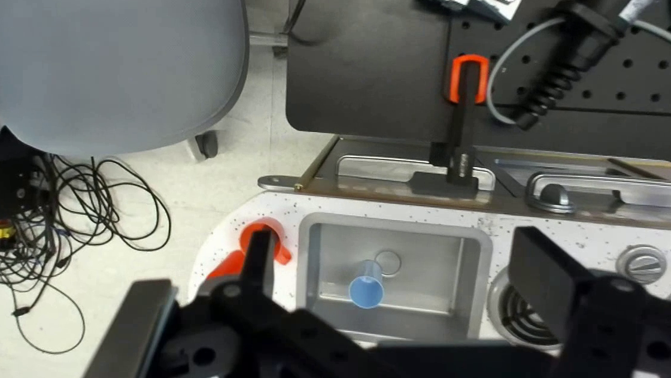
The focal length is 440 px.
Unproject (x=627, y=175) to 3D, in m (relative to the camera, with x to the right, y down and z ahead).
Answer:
(0.410, -0.019, 0.635)

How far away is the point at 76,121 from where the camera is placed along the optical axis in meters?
0.701

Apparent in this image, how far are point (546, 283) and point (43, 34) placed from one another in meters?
0.797

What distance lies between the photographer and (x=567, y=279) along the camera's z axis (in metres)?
0.129

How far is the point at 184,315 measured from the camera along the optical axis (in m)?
0.110

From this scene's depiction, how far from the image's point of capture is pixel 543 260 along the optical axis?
14.2cm

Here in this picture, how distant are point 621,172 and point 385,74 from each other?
0.449 m

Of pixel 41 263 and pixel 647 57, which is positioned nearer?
pixel 647 57

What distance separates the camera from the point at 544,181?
0.615 m

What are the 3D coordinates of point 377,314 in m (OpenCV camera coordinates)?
(0.063, 0.191, 0.668)

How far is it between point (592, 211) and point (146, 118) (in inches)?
25.83

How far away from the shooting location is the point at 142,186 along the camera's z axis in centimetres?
125.8

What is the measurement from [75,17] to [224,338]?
2.399 ft

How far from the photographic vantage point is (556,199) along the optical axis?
581mm

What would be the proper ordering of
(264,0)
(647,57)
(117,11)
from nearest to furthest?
(647,57), (117,11), (264,0)

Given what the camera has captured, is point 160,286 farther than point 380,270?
No

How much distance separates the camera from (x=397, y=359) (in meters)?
0.086
